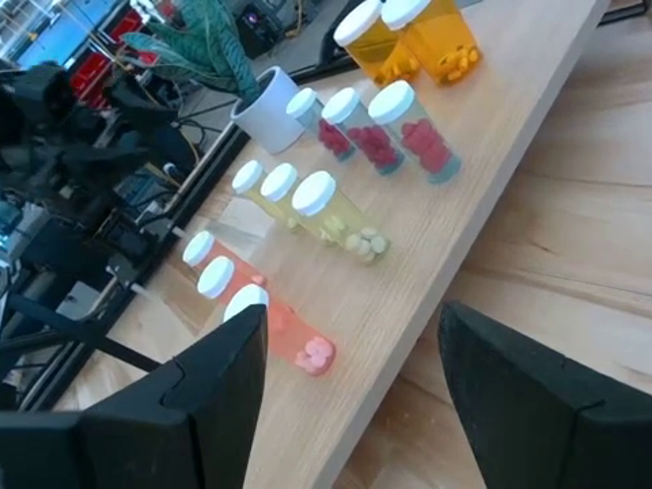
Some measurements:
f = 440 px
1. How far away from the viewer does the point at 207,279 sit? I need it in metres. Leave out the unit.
0.266
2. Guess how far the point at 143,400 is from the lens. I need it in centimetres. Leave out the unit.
6.0
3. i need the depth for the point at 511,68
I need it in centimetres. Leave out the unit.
30.2
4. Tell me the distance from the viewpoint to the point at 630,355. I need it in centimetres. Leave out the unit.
19.5
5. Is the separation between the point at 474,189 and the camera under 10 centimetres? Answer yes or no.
No
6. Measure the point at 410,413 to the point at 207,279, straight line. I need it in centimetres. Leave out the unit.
14.4
